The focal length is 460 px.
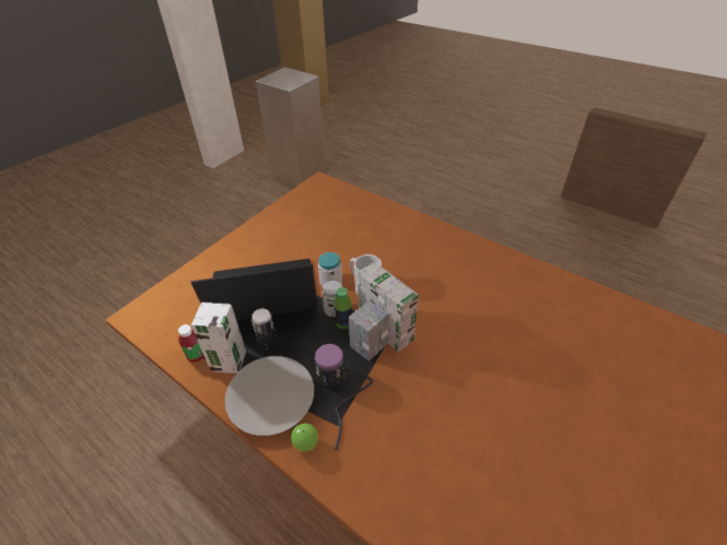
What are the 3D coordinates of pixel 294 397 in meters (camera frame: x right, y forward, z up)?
(-0.177, 1.172, -0.317)

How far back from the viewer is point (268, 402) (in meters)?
1.16

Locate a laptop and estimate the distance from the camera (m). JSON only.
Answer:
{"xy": [261, 288], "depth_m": 1.261}

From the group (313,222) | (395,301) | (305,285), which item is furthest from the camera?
(313,222)

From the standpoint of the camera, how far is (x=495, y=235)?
2623 millimetres

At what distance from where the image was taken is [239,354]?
122.7 cm

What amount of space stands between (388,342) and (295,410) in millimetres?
314

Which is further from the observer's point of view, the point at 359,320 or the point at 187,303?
the point at 187,303

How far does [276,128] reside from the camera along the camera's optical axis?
2.73 meters

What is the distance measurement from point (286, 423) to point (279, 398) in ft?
0.26

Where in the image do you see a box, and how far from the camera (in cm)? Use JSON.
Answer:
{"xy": [219, 338], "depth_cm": 112.0}

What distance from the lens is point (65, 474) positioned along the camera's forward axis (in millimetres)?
1681

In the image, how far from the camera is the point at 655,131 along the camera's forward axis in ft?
7.75

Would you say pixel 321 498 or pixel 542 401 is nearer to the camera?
pixel 321 498

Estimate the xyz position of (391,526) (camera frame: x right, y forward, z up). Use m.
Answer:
(0.056, 0.964, -0.524)

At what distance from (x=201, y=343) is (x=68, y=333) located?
1433 millimetres

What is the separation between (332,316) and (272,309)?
0.18 meters

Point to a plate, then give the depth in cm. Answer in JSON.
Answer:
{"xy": [269, 395], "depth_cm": 117.5}

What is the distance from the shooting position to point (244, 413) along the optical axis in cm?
113.6

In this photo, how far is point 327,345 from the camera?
3.849 feet
